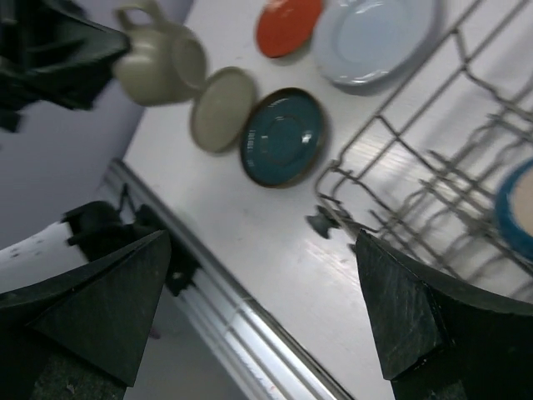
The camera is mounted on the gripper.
(1) Which vertical edge of the frame is not the closest one to the mug, right or left?
Solution: right
(2) If the robot turned its wrist camera as little as possible so that the mug ended up dead centre, would it turn left or right?
Solution: left
